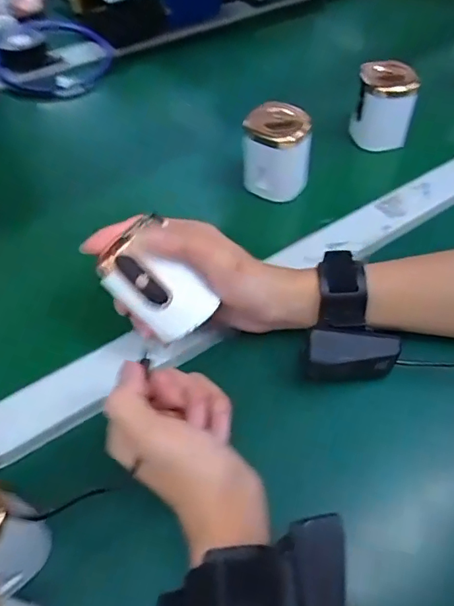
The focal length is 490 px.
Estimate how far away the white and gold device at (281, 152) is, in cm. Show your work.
Endpoints: (277, 101), (277, 202)
True size ≈ 9.7 cm
Size in the image = 202 - 101 = 101 px
Depth = focal length * true size / size in the image = 490 * 9.7 / 101 = 47.1 cm
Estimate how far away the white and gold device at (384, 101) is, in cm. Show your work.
Endpoints: (393, 60), (376, 152)
True size ≈ 10.0 cm
Size in the image = sqrt((393 - 376)^2 + (152 - 60)^2) = 94 px
Depth = focal length * true size / size in the image = 490 * 10.0 / 94 = 52.1 cm
